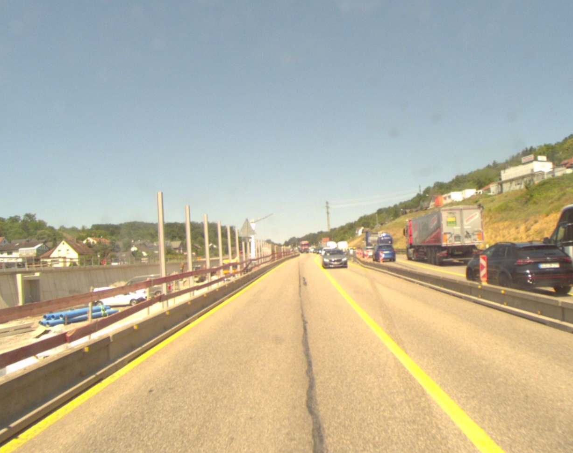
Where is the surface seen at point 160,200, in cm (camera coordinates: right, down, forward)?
(-586, -116, 2028)

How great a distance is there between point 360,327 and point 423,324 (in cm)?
134

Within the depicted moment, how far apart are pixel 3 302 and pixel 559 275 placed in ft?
145

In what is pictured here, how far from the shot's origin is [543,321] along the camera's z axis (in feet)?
24.4

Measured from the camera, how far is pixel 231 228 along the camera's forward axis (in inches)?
1583

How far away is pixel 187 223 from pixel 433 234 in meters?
16.1

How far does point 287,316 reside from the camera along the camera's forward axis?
10438 millimetres

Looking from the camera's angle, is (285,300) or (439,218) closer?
(285,300)

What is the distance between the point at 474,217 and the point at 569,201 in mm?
16567

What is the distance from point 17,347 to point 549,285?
21.8 m

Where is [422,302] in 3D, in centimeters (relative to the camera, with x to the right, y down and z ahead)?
(389, 215, 1181)

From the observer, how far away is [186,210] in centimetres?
2511

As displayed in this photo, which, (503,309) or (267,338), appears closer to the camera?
(267,338)

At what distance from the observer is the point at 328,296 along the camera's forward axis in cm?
1397

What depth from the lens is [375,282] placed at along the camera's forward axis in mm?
18746

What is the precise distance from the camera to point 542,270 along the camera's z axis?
9836mm

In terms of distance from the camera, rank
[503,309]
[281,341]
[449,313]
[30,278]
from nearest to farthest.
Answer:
[281,341], [503,309], [449,313], [30,278]

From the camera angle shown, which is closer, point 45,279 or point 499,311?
point 499,311

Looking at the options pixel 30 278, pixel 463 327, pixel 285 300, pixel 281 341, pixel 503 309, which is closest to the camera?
pixel 281 341

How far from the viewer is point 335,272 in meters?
26.6

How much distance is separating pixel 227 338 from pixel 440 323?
4.39m

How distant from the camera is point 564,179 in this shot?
46.2m

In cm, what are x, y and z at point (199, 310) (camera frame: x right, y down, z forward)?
(-212, 208, 1052)
